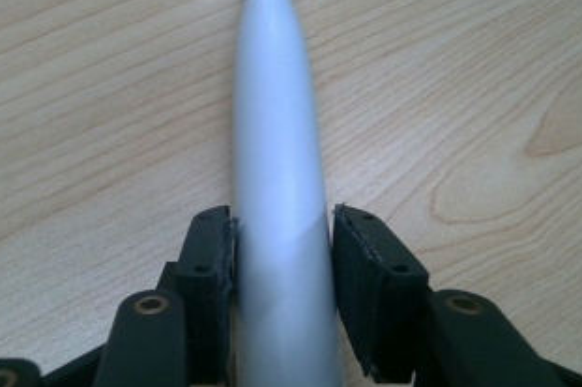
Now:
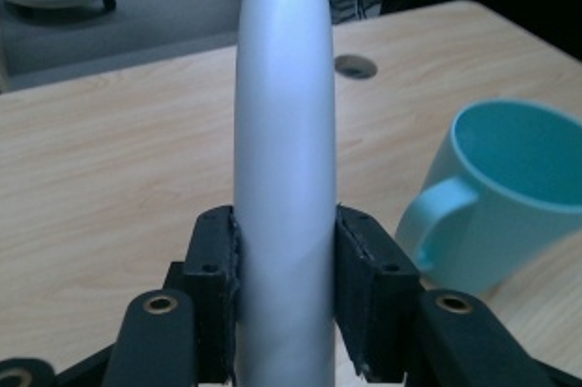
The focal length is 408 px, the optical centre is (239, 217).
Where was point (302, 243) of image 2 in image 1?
moved
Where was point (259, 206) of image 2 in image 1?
moved
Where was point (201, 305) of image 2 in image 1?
on the gripper
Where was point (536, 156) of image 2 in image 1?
out of view
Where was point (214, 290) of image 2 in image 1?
on the gripper
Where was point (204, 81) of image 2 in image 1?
out of view
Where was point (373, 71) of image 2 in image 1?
out of view
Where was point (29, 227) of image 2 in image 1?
out of view
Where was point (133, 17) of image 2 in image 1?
out of view
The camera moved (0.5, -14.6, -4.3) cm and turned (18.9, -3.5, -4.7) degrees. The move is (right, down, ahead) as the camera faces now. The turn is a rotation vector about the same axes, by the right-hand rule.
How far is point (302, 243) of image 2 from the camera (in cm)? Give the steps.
In image 1: it moved, so can't triangulate
Depth ≈ 8.6 cm
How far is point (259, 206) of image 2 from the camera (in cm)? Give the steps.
In image 1: it moved, so can't triangulate
Depth ≈ 8.7 cm
